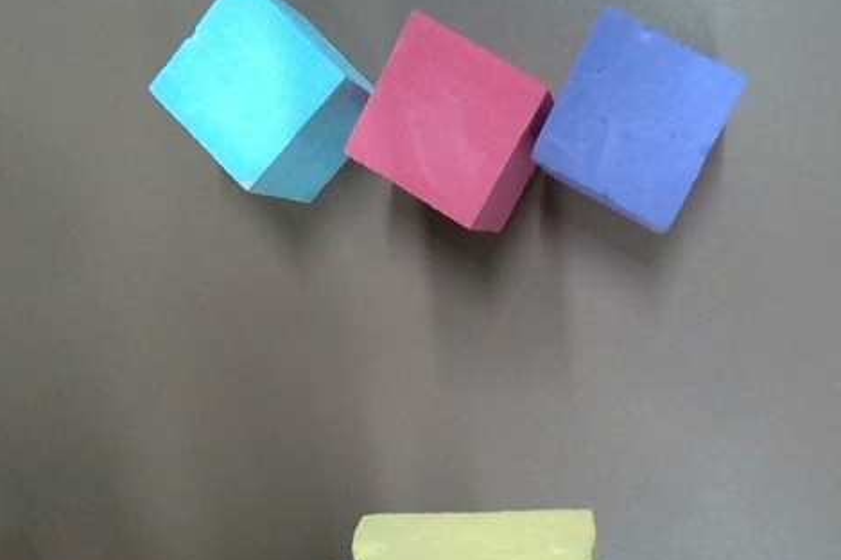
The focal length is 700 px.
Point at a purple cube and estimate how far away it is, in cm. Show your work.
Location: (644, 106)
Opposite edges: (595, 198), (676, 42)
Apparent size = √((676 − 595)² + (198 − 42)²) = 176 px
Actual size ≈ 6.1 cm
Distance from the camera = focal length × actual size ÷ apparent size = 700 × 6.1 ÷ 176 = 24.3 cm
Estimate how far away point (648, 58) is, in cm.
24.8
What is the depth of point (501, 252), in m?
0.32
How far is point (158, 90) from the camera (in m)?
0.28
